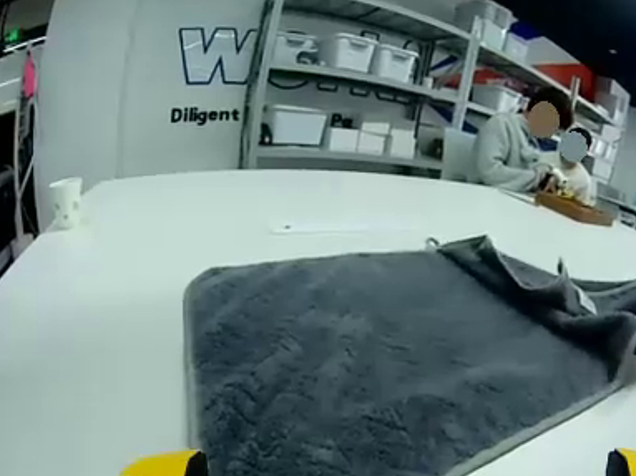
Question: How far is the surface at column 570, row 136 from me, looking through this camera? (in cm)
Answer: It's about 196.4 cm away.

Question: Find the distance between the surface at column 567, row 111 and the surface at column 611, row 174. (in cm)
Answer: Estimated: 378.4 cm.

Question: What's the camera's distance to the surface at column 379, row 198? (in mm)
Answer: Maybe 851 mm.

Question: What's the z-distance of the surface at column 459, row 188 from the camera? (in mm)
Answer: The depth is 1210 mm.

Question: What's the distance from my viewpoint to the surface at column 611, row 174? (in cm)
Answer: Depth: 372.1 cm.

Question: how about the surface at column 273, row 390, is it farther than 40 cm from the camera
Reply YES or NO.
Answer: NO

